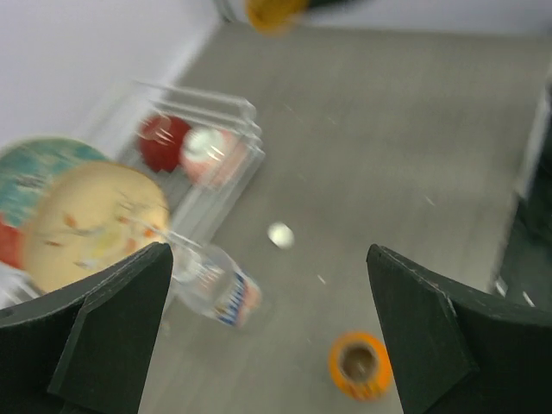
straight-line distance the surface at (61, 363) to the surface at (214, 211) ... 495 millimetres
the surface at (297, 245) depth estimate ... 499 millimetres
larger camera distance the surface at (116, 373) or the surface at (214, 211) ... the surface at (214, 211)
